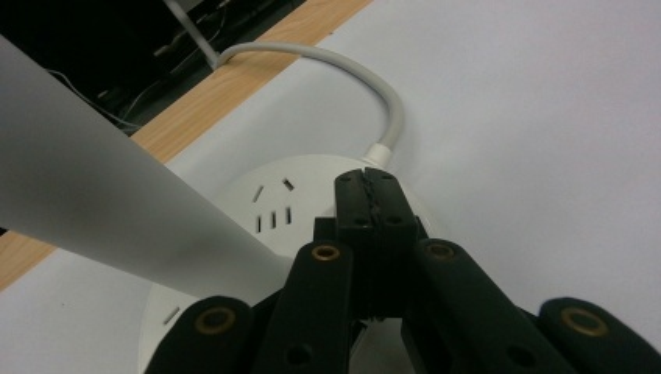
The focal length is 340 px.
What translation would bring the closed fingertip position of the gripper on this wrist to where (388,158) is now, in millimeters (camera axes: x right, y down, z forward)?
(15, -20, 30)

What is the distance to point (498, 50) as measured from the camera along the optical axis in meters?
0.17

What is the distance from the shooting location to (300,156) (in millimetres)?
145

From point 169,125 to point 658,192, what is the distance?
31.3 centimetres

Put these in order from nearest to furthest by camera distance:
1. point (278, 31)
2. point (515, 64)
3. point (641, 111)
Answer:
1. point (641, 111)
2. point (515, 64)
3. point (278, 31)

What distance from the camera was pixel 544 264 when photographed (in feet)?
0.39

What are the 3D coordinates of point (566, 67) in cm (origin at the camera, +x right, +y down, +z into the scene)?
(10.9, -5.5, 15.5)

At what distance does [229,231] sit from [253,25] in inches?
74.65

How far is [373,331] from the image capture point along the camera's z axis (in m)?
0.09

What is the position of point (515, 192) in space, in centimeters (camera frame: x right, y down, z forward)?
(7.4, 0.2, 13.5)

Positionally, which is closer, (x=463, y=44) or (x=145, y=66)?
(x=463, y=44)

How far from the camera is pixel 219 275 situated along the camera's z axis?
0.09 metres

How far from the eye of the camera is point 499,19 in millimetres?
186

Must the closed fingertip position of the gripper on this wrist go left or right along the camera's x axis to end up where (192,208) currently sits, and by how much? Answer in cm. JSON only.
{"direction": "left", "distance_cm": 4.0}

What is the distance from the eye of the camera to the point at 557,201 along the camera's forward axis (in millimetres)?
128

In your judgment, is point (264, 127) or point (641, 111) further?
point (264, 127)

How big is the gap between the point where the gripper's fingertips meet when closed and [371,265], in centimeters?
3.7

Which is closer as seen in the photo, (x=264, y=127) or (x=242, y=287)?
(x=242, y=287)

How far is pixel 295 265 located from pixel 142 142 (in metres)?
0.28

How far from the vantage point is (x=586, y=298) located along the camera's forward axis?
110 millimetres

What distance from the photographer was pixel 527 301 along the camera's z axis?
11.5 cm

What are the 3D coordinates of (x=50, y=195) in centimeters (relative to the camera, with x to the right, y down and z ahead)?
(-4.3, 0.1, 5.2)

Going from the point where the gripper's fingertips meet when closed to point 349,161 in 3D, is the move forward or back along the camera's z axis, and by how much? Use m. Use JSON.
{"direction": "forward", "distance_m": 0.021}

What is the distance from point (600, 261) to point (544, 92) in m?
0.08

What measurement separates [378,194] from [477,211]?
0.07m

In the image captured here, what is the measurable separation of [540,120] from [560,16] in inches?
2.70

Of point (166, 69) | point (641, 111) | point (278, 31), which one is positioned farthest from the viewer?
point (166, 69)
